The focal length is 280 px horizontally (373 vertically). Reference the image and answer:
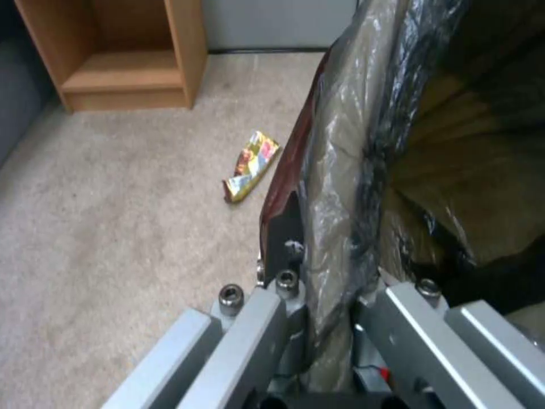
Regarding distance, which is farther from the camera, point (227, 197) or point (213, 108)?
point (213, 108)

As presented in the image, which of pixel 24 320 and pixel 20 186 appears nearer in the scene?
pixel 24 320

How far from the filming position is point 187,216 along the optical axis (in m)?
0.619

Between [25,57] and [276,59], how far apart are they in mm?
774

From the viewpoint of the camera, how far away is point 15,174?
2.340ft

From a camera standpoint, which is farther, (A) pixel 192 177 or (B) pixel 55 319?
(A) pixel 192 177

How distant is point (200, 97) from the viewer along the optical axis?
2.968 ft

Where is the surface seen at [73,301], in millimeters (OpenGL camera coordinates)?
(-366, -126, -509)

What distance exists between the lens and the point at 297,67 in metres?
1.006

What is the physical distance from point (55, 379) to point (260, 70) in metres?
0.861

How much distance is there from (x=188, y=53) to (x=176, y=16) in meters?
0.107

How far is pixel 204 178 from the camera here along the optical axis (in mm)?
686

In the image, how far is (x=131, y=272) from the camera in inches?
21.26

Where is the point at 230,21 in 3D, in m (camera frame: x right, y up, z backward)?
(-0.157, 0.522, -1.024)

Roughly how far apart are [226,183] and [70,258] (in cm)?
33.7

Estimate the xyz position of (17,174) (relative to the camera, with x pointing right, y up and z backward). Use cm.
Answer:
(-65.9, 6.9, -71.3)

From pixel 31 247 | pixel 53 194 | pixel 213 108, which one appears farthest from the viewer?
pixel 213 108

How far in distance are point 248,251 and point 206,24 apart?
2.531 feet

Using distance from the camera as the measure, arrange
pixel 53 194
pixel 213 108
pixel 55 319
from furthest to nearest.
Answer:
pixel 213 108 → pixel 53 194 → pixel 55 319

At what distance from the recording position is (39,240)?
23.32 inches

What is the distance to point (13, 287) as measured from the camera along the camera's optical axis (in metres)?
0.529

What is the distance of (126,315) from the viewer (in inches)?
19.34

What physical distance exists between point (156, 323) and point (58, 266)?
0.812ft
